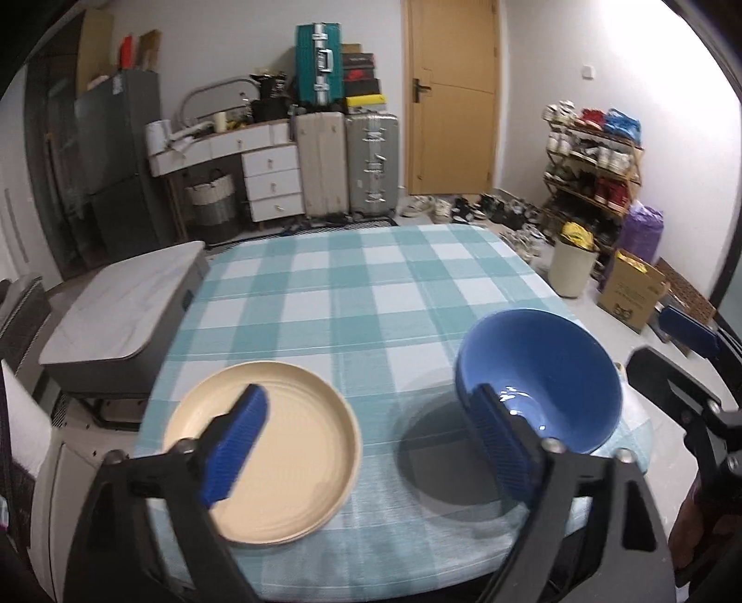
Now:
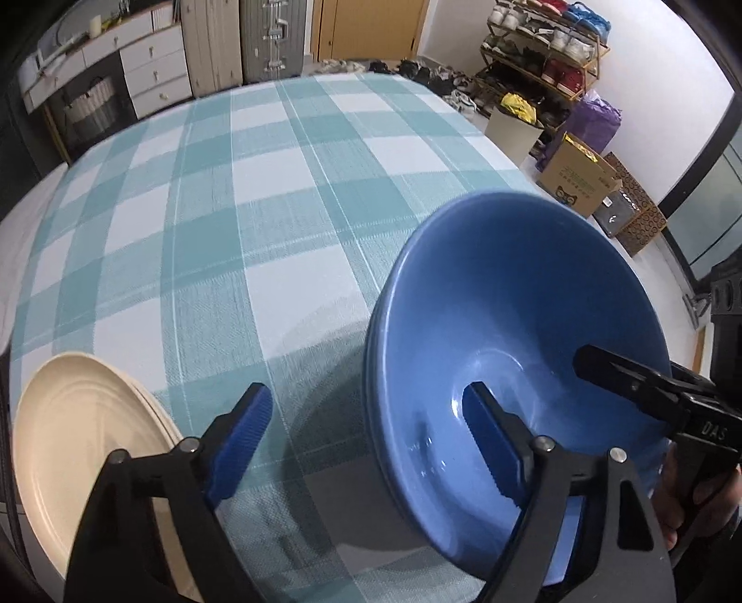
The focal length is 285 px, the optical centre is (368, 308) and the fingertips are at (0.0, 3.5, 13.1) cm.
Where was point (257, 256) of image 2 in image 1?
[393, 343]
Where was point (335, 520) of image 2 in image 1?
[424, 479]
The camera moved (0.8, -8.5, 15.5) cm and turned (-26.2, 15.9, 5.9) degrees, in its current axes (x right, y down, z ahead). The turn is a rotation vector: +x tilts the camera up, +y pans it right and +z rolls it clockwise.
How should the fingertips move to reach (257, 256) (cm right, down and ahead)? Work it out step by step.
Same point in image 1: (393, 343)
Lens distortion: too large to triangulate
Depth ≈ 20.0 cm
Right of the camera ≈ -8.4 cm
Down from the camera ≈ -3.9 cm
From the fingertips = (right, down, depth) − fingertips = (-8.4, -3.9, 20.0) − (0.0, 3.5, 13.1) = (-8.4, -7.4, 6.9) cm
Is that point where the fingertips would close? no
